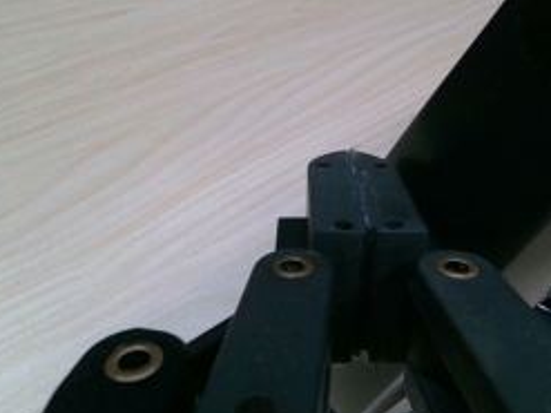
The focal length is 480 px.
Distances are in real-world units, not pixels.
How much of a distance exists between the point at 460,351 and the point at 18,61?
32.2 centimetres

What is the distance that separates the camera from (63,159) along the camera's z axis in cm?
26.3

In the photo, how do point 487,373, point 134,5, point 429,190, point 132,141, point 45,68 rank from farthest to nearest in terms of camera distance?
point 134,5 → point 45,68 → point 132,141 → point 429,190 → point 487,373

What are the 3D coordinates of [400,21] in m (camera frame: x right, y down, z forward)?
(0.099, -0.147, 0.371)

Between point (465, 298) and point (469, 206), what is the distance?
1.45 inches

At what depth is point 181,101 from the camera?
11.64 inches

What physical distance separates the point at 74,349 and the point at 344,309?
156 millimetres

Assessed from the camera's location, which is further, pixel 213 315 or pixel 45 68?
pixel 45 68

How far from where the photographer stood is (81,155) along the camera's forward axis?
0.27m

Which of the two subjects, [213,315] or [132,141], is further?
[132,141]

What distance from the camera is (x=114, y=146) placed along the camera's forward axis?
27.1 cm

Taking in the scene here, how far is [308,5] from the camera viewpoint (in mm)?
372

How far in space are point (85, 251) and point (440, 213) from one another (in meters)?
0.18

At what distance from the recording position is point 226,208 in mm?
252

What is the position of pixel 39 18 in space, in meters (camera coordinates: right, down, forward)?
(-0.158, -0.126, 0.332)

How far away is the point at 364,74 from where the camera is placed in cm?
32.7

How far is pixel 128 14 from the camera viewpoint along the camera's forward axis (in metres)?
0.34

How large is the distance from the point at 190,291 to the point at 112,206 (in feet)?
0.20

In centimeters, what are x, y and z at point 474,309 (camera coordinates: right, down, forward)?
(2.7, 1.4, 6.4)

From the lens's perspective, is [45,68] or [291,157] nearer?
[291,157]

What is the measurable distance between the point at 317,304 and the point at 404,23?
0.35m

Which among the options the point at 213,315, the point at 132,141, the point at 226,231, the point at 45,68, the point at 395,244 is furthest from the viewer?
the point at 45,68

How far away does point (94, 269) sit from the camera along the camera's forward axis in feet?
0.75
